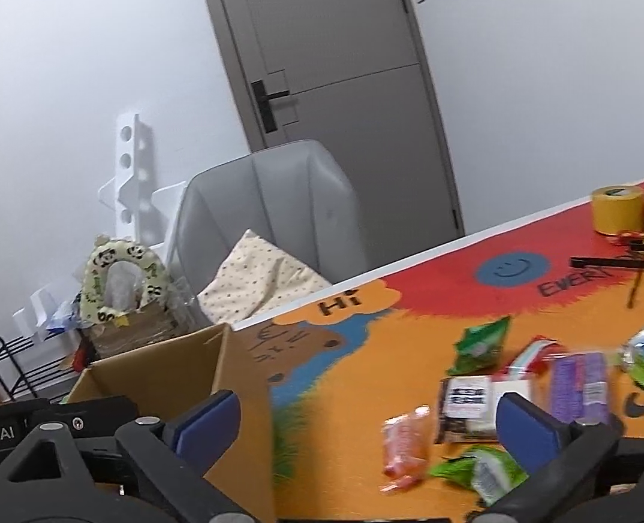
Quick one: depth of the black rod @ 617,264?
(1) 42.7 centimetres
(2) 83.2 centimetres

(1)

Find out if the purple bar @ 580,385 is farther than 34 centimetres from the camera
(1) No
(2) Yes

(1)

how far apart the yellow tape roll @ 619,208 and the green packet @ 478,469
(1) 23.4 centimetres
(2) 78.2 centimetres
(3) 12.8 centimetres
(4) 42.7 centimetres

(4)

Figure out whether the yellow tape roll @ 619,208 or the orange-pink packet @ 403,445 is nearer the camera.
(1) the orange-pink packet
(2) the yellow tape roll

(1)

The white-and-black packet @ 466,403 from the spot at pixel 94,7, distance?
(1) 131.5 centimetres
(2) 212.5 centimetres

(2)

